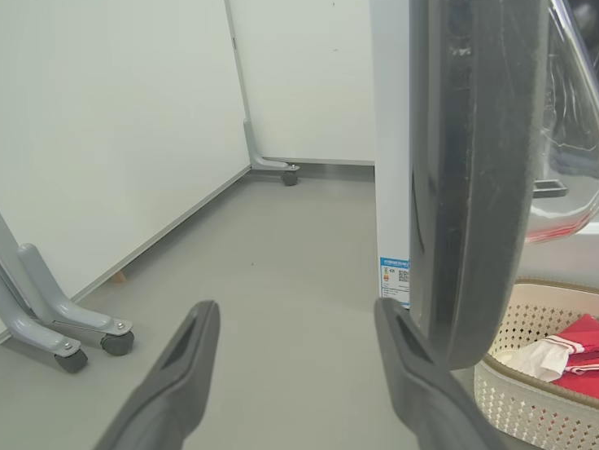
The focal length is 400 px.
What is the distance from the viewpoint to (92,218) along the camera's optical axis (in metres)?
0.915

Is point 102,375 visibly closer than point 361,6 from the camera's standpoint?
Yes

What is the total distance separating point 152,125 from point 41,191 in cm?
33.5

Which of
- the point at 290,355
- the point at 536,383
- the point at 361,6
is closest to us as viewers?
the point at 536,383

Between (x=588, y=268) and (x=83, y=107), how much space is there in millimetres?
1009

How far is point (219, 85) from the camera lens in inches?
48.28

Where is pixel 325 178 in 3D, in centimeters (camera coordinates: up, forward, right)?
(14.9, 132.9, 8.7)

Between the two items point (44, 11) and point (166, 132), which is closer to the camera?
point (44, 11)

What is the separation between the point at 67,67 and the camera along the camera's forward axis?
0.841 meters

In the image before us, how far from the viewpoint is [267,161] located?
138.9 cm

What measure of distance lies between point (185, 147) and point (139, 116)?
16.1 cm

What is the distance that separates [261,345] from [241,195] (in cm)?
65.9

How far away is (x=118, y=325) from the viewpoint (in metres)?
0.703

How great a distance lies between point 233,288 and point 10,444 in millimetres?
437

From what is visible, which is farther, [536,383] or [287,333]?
[287,333]

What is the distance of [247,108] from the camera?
1346mm

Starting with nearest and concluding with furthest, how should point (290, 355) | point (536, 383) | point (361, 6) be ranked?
1. point (536, 383)
2. point (290, 355)
3. point (361, 6)

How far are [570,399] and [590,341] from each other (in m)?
0.135

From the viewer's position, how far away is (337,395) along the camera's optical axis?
0.581 meters

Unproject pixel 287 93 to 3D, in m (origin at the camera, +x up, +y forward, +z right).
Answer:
(0.397, 1.254, -0.034)

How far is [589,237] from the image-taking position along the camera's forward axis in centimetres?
57.9

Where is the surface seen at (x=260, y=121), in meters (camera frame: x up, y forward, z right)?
(0.338, 1.343, -0.124)

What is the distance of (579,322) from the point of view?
1.852 feet
